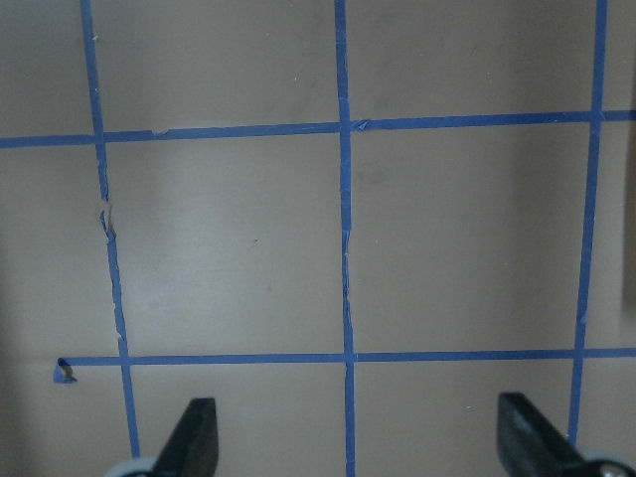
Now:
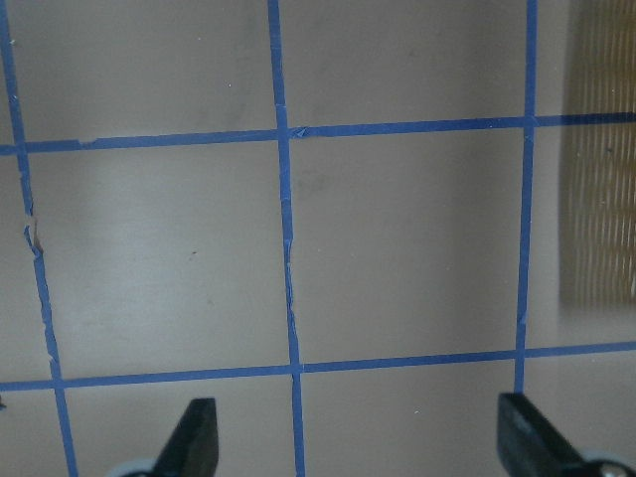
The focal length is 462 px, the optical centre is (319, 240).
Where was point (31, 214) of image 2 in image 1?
[106, 199]
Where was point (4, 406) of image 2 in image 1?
[75, 380]
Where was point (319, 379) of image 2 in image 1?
[372, 369]
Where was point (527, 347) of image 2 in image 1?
[586, 347]
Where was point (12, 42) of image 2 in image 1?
[95, 38]
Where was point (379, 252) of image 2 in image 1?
[436, 245]
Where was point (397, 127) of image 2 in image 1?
[459, 121]
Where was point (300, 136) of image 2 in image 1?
[362, 129]
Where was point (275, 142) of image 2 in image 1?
[337, 134]
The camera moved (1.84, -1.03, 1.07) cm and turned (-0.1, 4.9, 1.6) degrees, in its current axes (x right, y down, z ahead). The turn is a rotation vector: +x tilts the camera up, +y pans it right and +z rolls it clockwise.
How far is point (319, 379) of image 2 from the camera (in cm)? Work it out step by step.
Match in image 1: (372, 369)
Lens distortion: small
With the camera's turn undone = (372, 369) rotated by (0.1, -4.9, -1.6) degrees = (336, 366)
Parallax in x = 336 − 319 = 17 px
Pixels from centre = 336 − 319 = 17 px
Depth = (focal length × move right − pixels from centre × move ahead) ÷ parallax = (462 × 1.84 − 17 × 1.07) ÷ 17 = (850.08 − 18.19) ÷ 17 = 831.89 ÷ 17 = 48.9 cm
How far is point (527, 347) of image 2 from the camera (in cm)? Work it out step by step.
Match in image 1: (586, 347)
Lens distortion: small
With the camera's turn undone = (586, 347) rotated by (0.1, -4.9, -1.6) degrees = (538, 335)
Parallax in y = 335 − 347 = -12 px
Pixels from centre = 335 − 240 = 95 px
Depth = (focal length × move down − pixels from centre × move ahead) ÷ parallax = (462 × (-1.03) − 95 × 1.07) ÷ (-12) = (-475.86 − 101.65) ÷ (-12) = -577.51 ÷ (-12) = 48.1 cm
